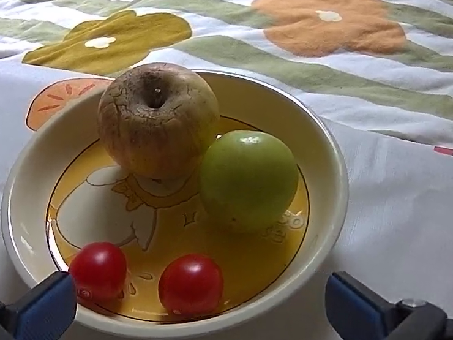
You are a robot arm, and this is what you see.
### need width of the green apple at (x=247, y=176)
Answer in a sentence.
The breadth of the green apple at (x=247, y=176) is about 5.2 centimetres.

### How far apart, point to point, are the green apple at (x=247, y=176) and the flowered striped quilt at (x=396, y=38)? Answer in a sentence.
The distance separating the green apple at (x=247, y=176) and the flowered striped quilt at (x=396, y=38) is roughly 63.2 centimetres.

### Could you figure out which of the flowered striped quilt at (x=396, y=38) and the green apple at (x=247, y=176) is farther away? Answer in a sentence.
Comparing the green apple at (x=247, y=176) and the flowered striped quilt at (x=396, y=38), the more distant object is the flowered striped quilt.

